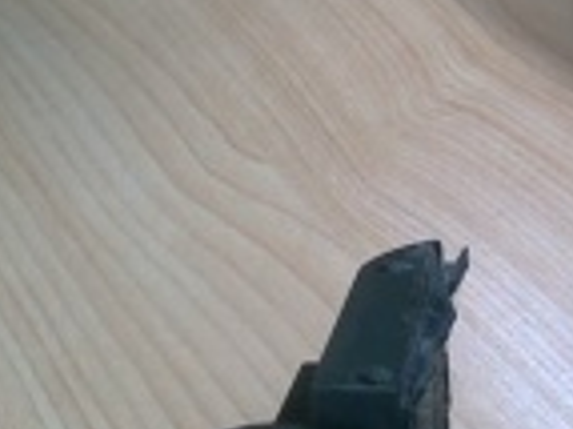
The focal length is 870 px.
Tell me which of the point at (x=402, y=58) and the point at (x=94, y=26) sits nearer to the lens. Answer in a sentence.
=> Out of the point at (x=402, y=58) and the point at (x=94, y=26), closest to the camera is the point at (x=402, y=58).
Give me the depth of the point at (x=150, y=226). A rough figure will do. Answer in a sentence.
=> The point at (x=150, y=226) sits 245 millimeters from the camera.
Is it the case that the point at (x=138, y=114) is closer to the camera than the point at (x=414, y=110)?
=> No
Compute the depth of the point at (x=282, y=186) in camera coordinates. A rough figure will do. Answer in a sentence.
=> Along the camera's viewing axis, the point at (x=282, y=186) is 237 millimeters out.
